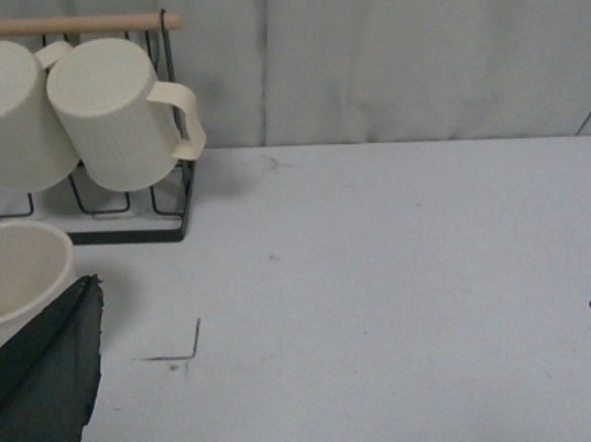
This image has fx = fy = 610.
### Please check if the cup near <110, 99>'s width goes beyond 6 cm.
Yes

